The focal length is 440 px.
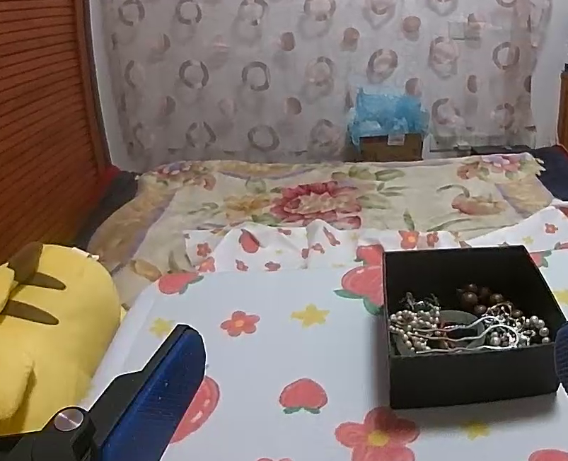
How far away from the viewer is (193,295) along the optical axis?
44.6 centimetres

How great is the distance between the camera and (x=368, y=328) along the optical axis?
367 millimetres

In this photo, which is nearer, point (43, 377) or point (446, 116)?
point (43, 377)

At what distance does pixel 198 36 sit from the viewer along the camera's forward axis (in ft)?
6.512

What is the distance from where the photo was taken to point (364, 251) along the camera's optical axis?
3.098ft

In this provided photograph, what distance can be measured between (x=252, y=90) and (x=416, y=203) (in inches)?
48.12

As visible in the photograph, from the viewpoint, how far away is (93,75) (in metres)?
1.243

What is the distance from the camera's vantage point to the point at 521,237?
0.892 meters

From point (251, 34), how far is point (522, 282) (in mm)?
1949

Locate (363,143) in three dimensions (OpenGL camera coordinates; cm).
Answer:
(36.0, 39.9, -195.4)

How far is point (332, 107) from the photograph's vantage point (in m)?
2.120

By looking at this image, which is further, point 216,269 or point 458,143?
point 458,143

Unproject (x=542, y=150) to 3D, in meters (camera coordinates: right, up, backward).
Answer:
(0.966, 0.299, -1.416)

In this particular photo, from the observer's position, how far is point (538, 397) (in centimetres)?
26.2

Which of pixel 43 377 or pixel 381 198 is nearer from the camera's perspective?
pixel 43 377

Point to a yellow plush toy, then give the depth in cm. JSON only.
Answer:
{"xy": [21, 324], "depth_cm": 53.7}

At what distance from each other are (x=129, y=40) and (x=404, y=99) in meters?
1.453

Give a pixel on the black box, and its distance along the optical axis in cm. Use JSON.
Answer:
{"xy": [470, 331], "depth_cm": 32.0}

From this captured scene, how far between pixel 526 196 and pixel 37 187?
1.347 m
